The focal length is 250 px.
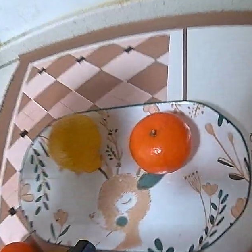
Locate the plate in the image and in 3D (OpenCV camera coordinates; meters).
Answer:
(226,144), at (0.099, 0.017, 0.233)

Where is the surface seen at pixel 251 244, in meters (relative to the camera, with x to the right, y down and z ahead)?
(0.119, 0.113, 0.199)

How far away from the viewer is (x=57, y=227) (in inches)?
10.65

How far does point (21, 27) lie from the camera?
41.7cm

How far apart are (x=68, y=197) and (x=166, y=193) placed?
0.395 feet

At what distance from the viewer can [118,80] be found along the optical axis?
0.34 meters

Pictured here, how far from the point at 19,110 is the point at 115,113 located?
0.674 ft

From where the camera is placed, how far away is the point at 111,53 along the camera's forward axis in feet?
1.22

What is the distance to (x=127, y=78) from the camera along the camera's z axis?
339 millimetres

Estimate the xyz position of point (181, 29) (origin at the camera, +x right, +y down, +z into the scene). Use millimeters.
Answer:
(74, -147, 347)

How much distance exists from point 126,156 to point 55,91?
0.18 meters

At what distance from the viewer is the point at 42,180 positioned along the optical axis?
308mm

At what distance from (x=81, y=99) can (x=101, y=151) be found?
97 millimetres

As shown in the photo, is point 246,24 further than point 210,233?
Yes

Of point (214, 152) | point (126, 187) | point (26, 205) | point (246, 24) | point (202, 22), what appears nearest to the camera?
point (214, 152)

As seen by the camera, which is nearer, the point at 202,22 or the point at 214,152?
the point at 214,152

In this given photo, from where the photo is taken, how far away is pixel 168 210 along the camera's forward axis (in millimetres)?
237

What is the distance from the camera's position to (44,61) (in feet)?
1.42
